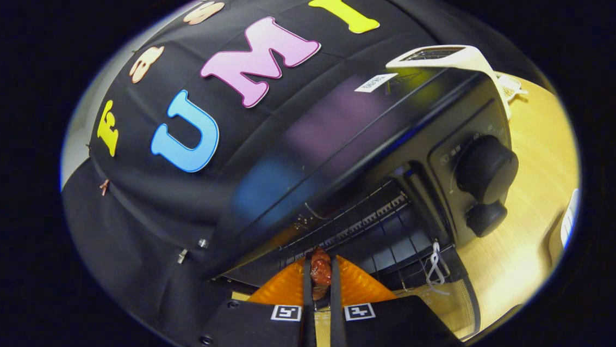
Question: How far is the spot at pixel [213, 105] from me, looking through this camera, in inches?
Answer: approximately 20.5 in

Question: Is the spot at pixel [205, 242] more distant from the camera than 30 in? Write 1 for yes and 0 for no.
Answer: 0

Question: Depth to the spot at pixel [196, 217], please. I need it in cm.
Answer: approximately 69.8 cm

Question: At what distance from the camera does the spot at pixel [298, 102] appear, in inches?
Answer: approximately 21.5 in

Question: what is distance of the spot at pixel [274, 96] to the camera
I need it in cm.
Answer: approximately 53.2 cm

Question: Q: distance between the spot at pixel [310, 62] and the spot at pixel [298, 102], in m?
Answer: approximately 0.166 m

